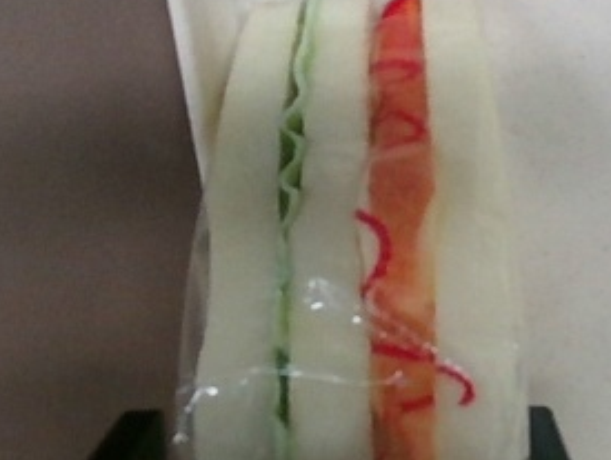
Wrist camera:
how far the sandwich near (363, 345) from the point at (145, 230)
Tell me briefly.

Just about 8.5 cm.

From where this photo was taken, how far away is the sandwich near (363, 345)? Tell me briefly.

Estimated at 13.3 cm.

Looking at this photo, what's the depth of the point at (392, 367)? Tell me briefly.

Roughly 13.1 cm.

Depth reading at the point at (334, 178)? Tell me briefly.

14.7 cm.

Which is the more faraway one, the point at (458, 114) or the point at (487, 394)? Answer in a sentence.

The point at (458, 114), it's more distant.

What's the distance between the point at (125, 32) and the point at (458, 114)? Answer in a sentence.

That's roughly 7.9 cm.

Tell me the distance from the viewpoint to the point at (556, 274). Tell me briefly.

Looks like 18.9 cm.

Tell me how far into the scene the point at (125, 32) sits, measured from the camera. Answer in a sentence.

I'd say 18.9 cm.

